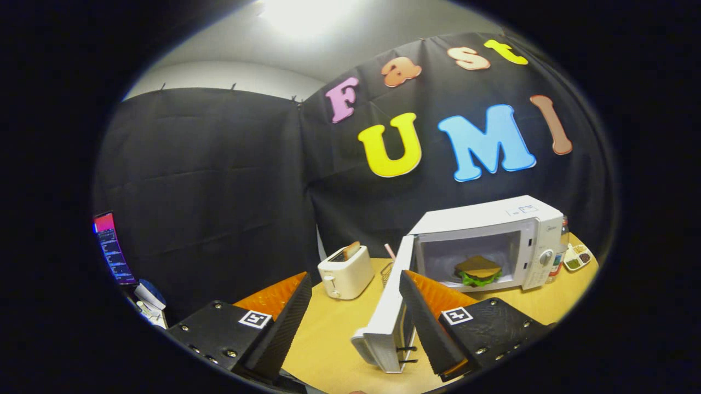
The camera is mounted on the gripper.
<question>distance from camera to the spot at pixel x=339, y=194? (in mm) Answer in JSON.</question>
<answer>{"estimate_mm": 968}</answer>
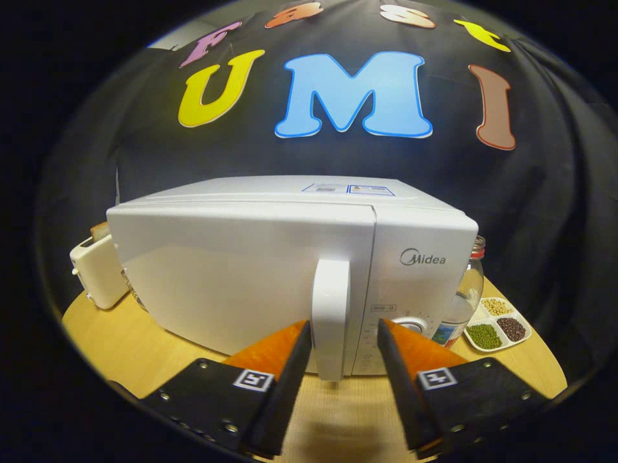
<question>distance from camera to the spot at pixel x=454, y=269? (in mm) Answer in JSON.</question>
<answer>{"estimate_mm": 108}</answer>
